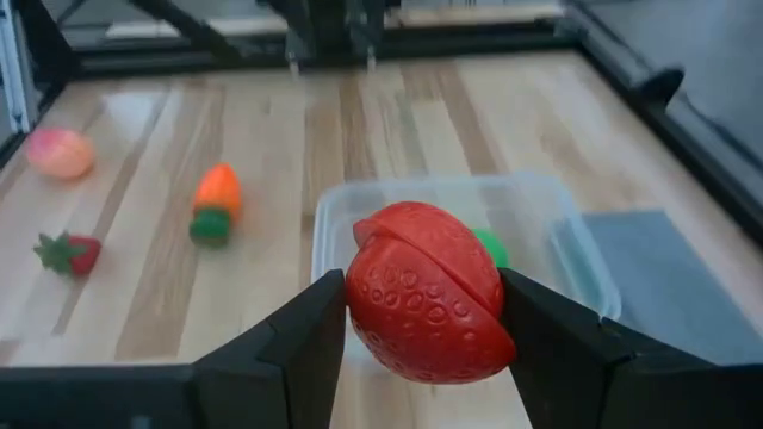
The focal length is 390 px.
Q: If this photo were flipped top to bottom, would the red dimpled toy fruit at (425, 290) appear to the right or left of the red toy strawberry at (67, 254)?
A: right
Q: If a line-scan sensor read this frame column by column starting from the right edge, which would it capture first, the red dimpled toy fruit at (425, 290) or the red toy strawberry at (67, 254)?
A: the red dimpled toy fruit
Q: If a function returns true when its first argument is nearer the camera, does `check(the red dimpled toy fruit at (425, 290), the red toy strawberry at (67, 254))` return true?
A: yes
